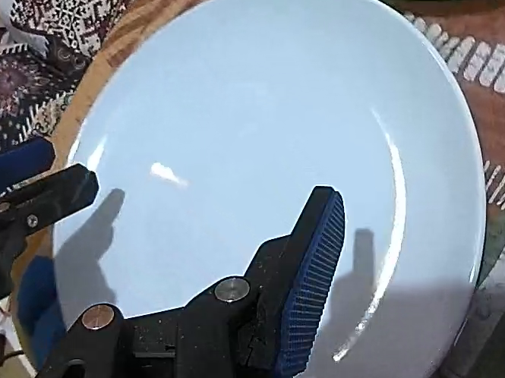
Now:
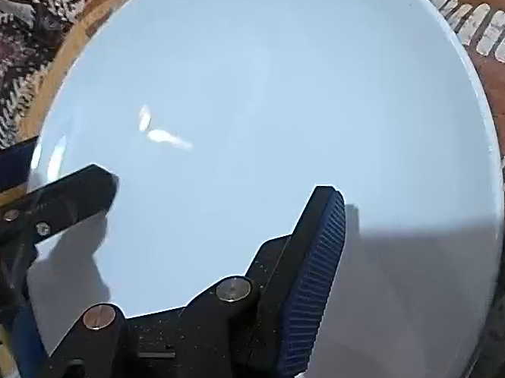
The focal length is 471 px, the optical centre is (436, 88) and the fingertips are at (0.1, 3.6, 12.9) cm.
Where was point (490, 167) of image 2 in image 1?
[473, 171]
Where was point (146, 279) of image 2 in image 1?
[146, 282]
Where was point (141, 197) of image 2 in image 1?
[145, 211]
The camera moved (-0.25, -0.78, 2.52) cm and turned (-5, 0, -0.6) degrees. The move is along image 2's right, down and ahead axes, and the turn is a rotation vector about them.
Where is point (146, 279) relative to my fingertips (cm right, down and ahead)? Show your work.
In image 1: (146, 282)
Lens distortion: too large to triangulate
Depth by eye ≈ 13.3 cm
Right of the camera ≈ -10.3 cm
Down from the camera ≈ 6.8 cm
Offset = (right, down, depth) - fingertips = (-10.3, 6.8, 13.3) - (0.1, 3.6, 12.9) = (-10.4, 3.2, 0.4) cm
Would the fingertips close on that exact spot? no
